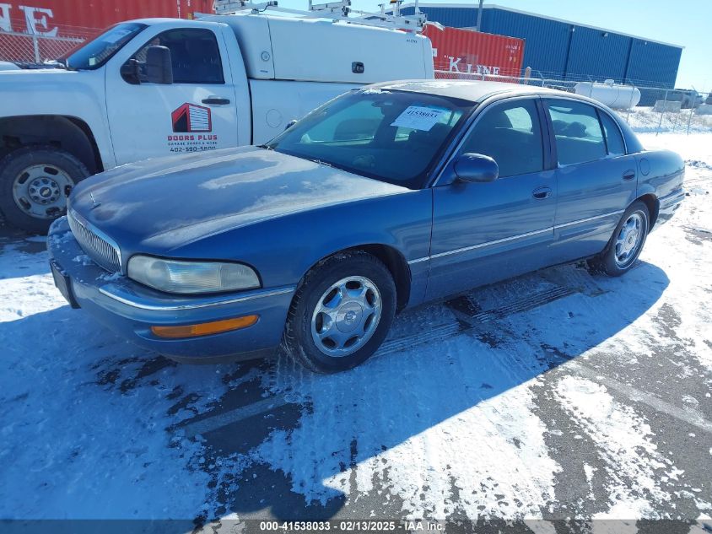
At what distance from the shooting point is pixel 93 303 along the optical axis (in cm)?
261

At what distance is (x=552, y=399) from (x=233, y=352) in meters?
1.76

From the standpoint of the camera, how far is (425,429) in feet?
8.56

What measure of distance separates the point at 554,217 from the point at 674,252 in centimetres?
273

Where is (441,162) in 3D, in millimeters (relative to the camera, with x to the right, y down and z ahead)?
(515, -630, 3179)

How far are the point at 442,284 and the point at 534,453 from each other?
1.16 metres

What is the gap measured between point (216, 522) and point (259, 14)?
5950 mm

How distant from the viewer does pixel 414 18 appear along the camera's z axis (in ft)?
25.4

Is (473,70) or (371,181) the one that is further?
(473,70)

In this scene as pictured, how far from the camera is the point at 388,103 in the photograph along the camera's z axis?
150 inches

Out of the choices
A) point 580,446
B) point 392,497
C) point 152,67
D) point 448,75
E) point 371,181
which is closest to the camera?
point 392,497

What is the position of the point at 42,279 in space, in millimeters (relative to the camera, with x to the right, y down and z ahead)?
(-2353, 95, 3969)

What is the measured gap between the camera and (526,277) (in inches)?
184

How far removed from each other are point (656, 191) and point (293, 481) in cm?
421

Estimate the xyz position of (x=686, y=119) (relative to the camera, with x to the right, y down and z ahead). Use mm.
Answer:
(15812, -7069, 25285)

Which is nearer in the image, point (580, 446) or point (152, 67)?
point (580, 446)

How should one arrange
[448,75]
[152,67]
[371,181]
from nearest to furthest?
1. [371,181]
2. [152,67]
3. [448,75]

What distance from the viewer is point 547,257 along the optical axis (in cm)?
397

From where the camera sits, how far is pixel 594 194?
13.4ft

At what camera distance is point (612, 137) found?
14.5 ft

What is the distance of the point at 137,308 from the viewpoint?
2.39m

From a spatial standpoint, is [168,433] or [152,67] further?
[152,67]

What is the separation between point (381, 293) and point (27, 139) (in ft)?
12.9
